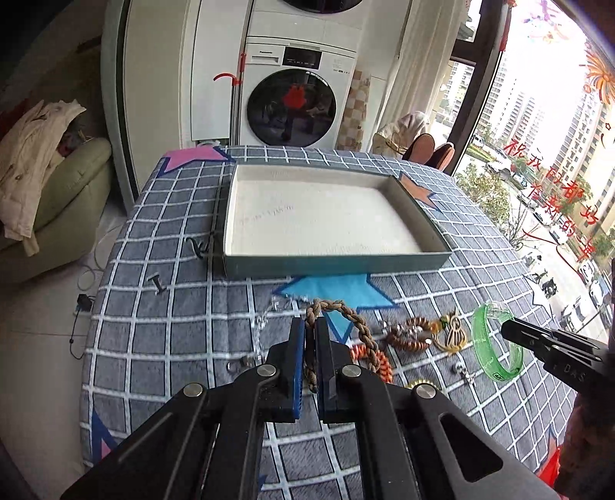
Query: Depth of the point at x=125, y=367 from the viewer? (Unit: centimetres)
Result: Around 15.5 cm.
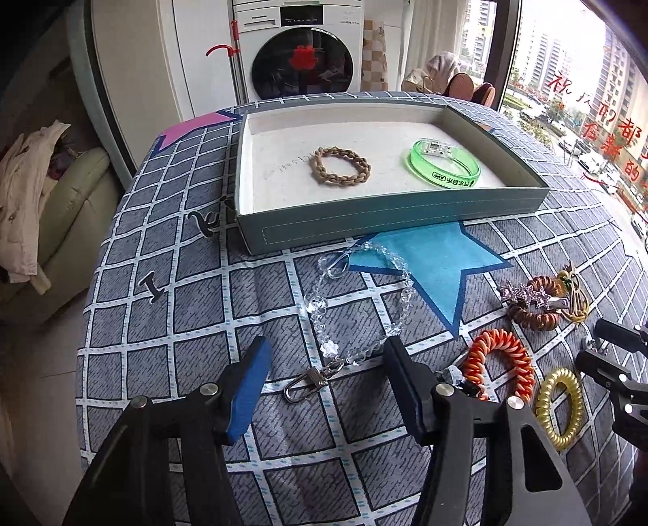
Query: Depth of the point at x=387, y=465 from the viewer? (Unit: centimetres)
Result: Around 9.2 cm.
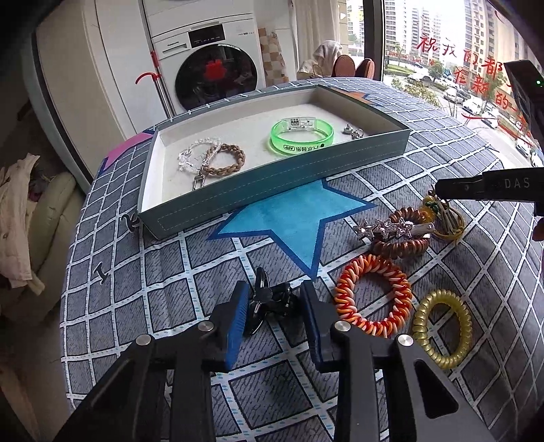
Query: Depth of the point at x=277, y=94 from the viewer? (Unit: centimetres)
Result: Around 30.0 cm.
